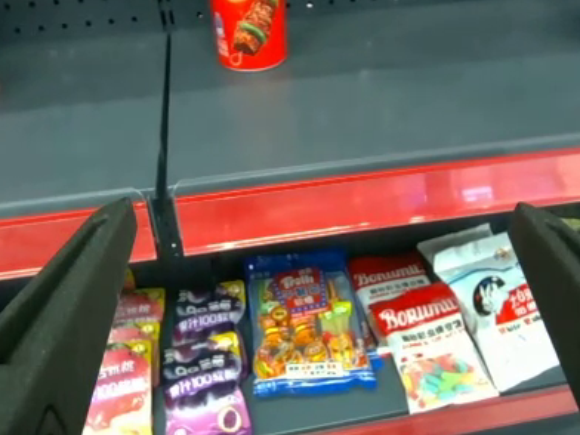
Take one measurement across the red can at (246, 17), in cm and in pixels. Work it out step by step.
Physical span ≈ 6.4 cm
Edge pixels: (211, 18), (284, 16)
Span in pixels = √((284 − 211)² + (18 − 16)²) = 73 px
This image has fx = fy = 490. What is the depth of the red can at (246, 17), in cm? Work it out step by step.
Depth = focal length × physical span / span in pixels = 490 × 6.4 / 73 = 43.0 cm
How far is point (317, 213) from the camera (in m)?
0.33
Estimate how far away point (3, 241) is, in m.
0.31
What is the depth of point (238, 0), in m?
0.40
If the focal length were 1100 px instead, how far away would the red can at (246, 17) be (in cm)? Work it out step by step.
Depth = focal length × physical span / span in pixels = 1100 × 6.4 / 73 = 96.4 cm
